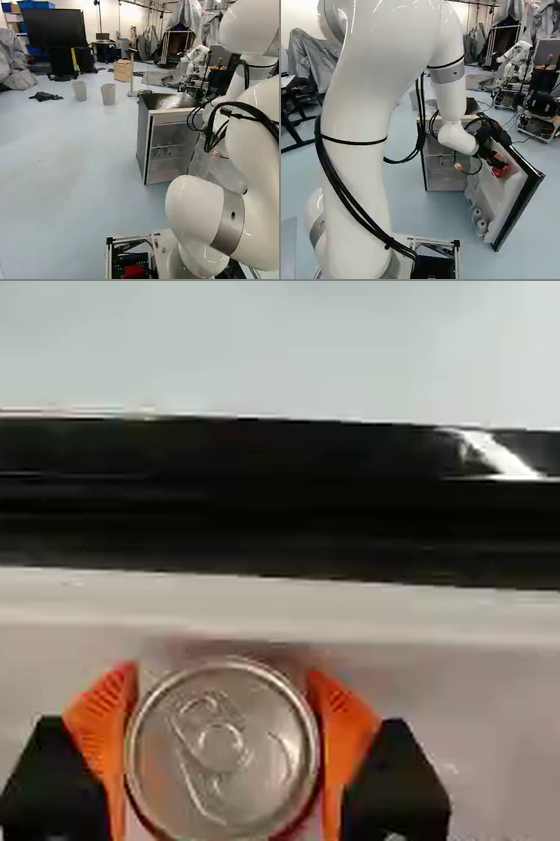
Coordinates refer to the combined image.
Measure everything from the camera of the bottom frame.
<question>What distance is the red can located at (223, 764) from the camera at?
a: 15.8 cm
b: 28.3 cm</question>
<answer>a: 15.8 cm</answer>
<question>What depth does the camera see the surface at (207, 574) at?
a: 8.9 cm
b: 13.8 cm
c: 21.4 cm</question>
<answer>b: 13.8 cm</answer>
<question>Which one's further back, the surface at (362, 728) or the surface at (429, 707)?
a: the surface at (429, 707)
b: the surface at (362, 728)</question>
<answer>a: the surface at (429, 707)</answer>
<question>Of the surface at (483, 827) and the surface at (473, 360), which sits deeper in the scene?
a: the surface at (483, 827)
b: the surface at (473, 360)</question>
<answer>b: the surface at (473, 360)</answer>
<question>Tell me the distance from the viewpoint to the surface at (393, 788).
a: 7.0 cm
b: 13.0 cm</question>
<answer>b: 13.0 cm</answer>
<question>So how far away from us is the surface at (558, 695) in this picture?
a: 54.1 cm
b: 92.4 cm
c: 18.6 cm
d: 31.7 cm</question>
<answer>c: 18.6 cm</answer>
